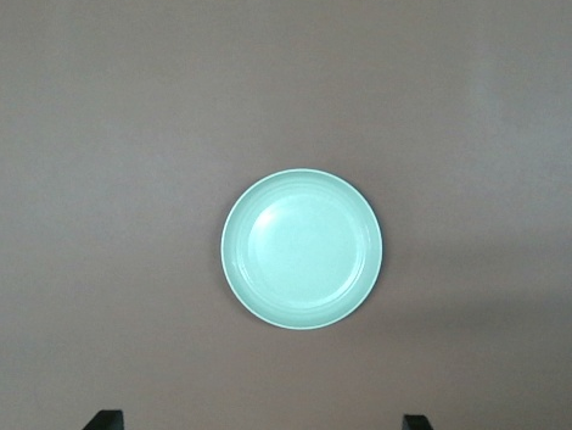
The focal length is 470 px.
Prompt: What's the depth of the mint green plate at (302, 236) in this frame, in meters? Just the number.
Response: 0.606

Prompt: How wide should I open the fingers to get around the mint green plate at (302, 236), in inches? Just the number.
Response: 7.8

